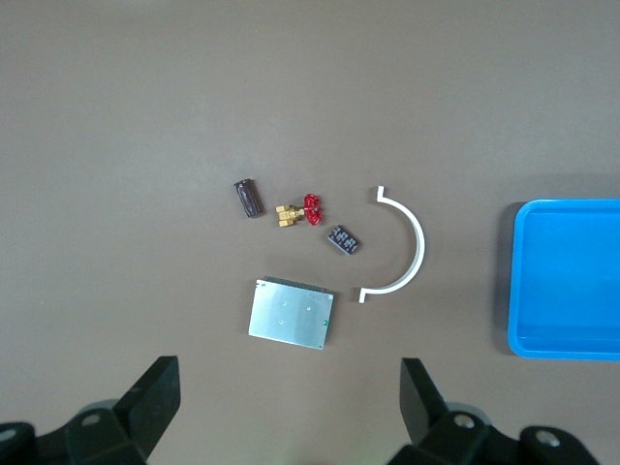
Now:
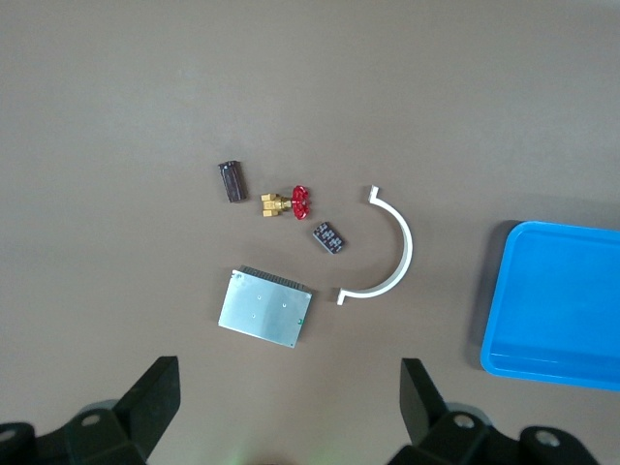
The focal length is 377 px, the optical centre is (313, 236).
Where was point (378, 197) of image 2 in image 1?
[385, 195]
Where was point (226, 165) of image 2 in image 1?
[240, 183]
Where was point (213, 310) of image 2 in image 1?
[242, 321]
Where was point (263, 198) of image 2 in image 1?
[278, 209]
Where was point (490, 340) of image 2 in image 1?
[515, 322]
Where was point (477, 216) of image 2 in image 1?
[482, 202]
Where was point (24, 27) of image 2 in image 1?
[59, 89]
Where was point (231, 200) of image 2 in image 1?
[248, 215]
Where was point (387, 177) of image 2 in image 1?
[392, 176]
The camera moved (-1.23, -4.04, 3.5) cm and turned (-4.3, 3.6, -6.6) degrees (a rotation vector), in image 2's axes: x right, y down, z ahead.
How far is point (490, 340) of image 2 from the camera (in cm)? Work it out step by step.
Same point in image 1: (515, 322)
Lens distortion: small
Corrected for the turn = (515, 322) rotated by (4.3, -3.6, 6.6) degrees = (474, 311)
Disparity in y = 311 - 340 = -29 px
Pixels from centre = 311 - 236 = 75 px
Depth = (focal length × move down - pixels from centre × move ahead) / disparity = (377 × (-4.04) - 75 × 3.5) / (-29) = (-1523.08 - 262.5) / (-29) = -1785.58 / (-29) = 61.6 cm
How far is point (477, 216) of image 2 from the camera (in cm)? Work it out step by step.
Same point in image 1: (482, 202)
Lens distortion: small
Corrected for the turn = (482, 202) rotated by (4.3, -3.6, 6.6) degrees = (460, 193)
Disparity in y = 193 - 216 = -23 px
Pixels from centre = 193 - 236 = -43 px
Depth = (focal length × move down - pixels from centre × move ahead) / disparity = (377 × (-4.04) - (-43) × 3.5) / (-23) = (-1523.08 - (-150.5)) / (-23) = -1372.58 / (-23) = 59.7 cm
